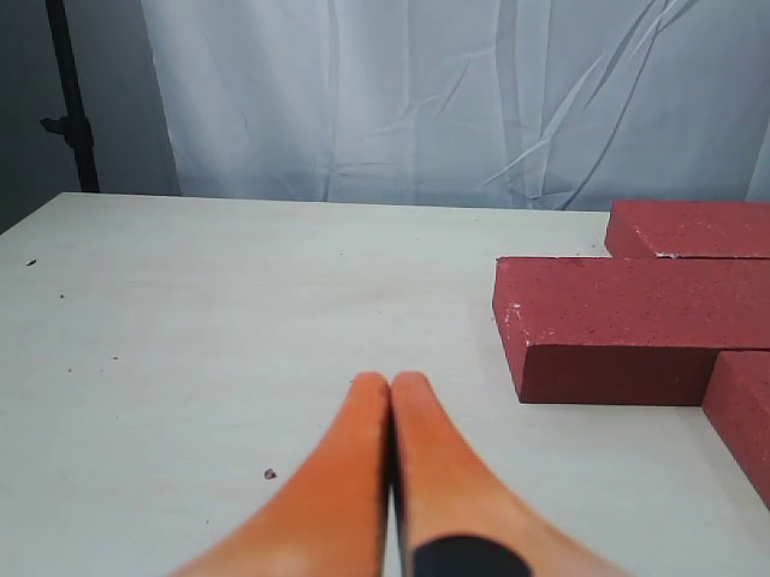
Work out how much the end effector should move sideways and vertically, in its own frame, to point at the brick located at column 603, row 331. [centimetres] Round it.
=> 14cm right, 11cm down
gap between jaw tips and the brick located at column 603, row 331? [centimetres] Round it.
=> 31cm
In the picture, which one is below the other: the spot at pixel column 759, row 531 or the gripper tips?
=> the spot at pixel column 759, row 531
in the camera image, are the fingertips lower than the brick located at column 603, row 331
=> yes
